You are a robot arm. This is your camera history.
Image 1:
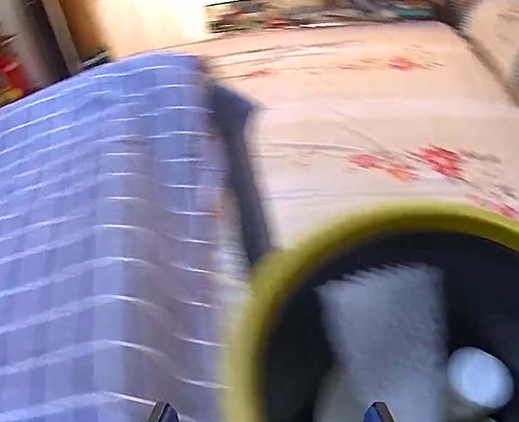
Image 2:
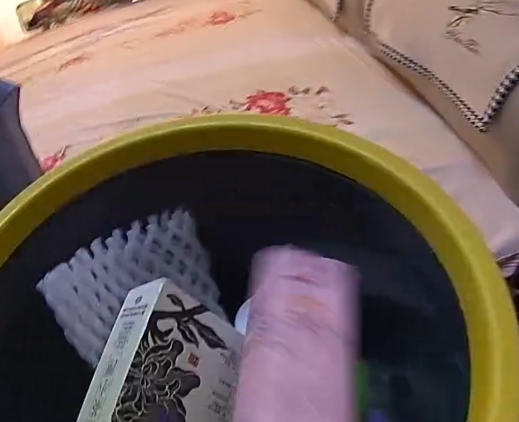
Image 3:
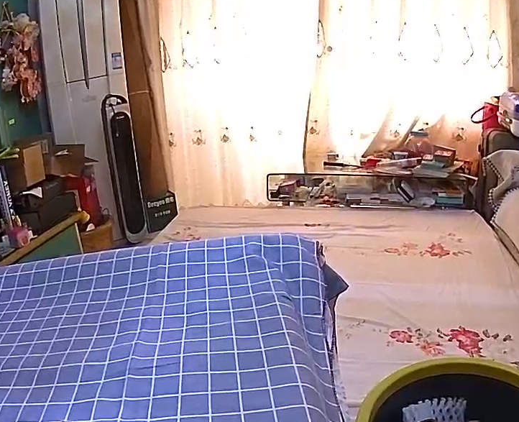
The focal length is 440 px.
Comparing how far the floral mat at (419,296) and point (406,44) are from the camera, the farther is point (406,44).
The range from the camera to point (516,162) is one thousand nine hundred eight millimetres.
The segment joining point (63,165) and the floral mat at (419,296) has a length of one thousand nine hundred fifty millimetres.
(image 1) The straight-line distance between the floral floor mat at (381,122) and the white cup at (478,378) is one thousand one hundred seven millimetres.
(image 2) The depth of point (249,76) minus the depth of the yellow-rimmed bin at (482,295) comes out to one thousand eighty-five millimetres.
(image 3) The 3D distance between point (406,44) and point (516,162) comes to one thousand ninety-nine millimetres.
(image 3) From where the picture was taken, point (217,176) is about three thousand thirty-three millimetres away.
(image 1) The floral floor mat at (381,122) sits one thousand three hundred one millimetres from the camera.
